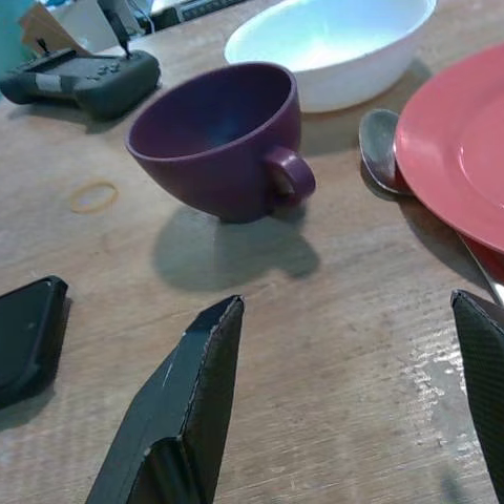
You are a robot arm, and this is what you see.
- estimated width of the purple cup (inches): 3
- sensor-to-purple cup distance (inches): 8
